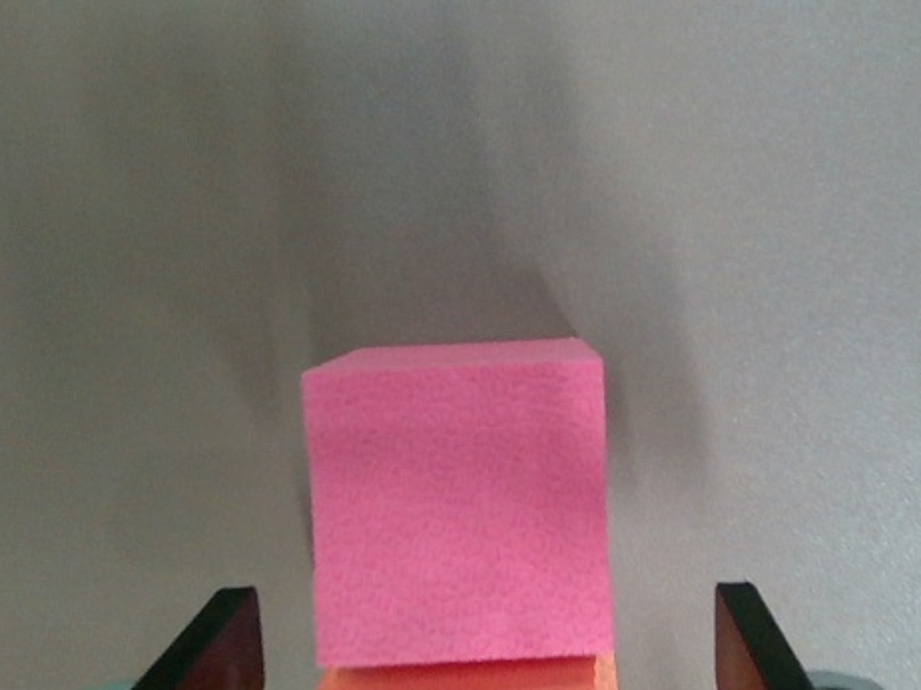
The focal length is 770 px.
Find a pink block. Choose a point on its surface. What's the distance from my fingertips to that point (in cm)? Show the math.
Where the fingertips would meet: at (489, 595), depth ~ 16.4 cm
Pink block: at (459, 455), depth ~ 15.3 cm
Ahead = object depth - fingertip depth = 15.3 - 16.4 = -1.1 cm
Right of the fingertips ~ -0.5 cm
Down from the fingertips ~ -3.2 cm
Total distance = sqrt(ahead**2 + right**2 + down**2) = sqrt((-1.1)**2 + (-0.5)**2 + (-3.2)**2) = 3.4 cm
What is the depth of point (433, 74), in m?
0.21
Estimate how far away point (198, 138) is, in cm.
22.3
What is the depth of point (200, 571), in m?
0.23
